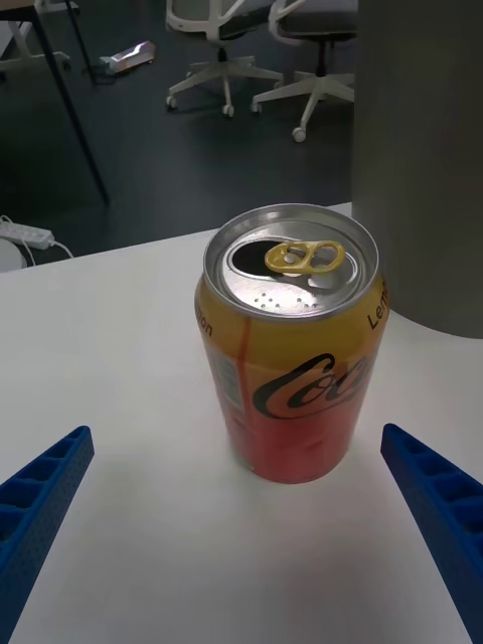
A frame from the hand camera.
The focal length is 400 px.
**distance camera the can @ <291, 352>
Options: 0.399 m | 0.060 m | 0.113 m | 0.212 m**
0.113 m

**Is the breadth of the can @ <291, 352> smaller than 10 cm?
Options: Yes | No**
Yes

